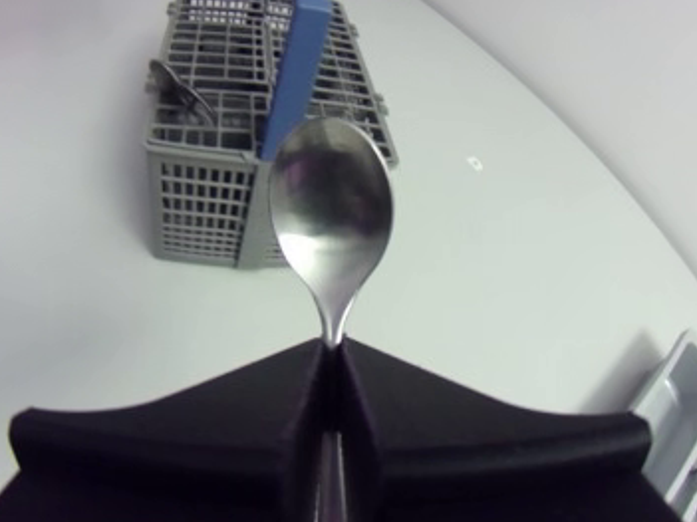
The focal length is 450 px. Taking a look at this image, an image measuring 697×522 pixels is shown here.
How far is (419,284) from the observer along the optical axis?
373mm

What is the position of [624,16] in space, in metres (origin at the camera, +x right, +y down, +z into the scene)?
(0.403, -0.342, 0.491)

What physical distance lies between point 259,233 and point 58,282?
0.153m

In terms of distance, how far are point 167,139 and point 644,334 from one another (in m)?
0.505

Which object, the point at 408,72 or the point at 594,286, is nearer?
the point at 594,286

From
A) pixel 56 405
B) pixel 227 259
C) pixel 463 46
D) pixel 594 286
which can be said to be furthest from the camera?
pixel 463 46

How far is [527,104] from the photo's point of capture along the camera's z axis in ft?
2.044

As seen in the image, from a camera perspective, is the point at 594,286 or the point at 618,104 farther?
the point at 618,104

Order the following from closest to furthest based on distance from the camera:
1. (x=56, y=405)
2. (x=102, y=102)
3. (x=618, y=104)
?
(x=56, y=405)
(x=102, y=102)
(x=618, y=104)

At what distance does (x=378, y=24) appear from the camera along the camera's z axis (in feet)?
2.021

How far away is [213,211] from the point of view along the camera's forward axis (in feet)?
0.884

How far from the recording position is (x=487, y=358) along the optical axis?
1.161ft

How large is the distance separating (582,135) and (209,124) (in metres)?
0.614

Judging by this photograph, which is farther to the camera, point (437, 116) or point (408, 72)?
point (408, 72)

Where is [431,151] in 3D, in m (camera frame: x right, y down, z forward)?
(0.091, -0.118, 0.477)

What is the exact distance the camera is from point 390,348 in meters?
0.333

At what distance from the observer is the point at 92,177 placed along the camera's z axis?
1.076 feet

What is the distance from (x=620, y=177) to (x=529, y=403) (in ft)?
1.492

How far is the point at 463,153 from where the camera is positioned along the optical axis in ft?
1.620

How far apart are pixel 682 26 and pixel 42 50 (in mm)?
816

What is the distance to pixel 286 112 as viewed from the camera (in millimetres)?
207

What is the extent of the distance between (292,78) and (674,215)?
2.085 feet

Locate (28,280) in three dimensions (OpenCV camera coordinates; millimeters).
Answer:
(-229, 18, 266)
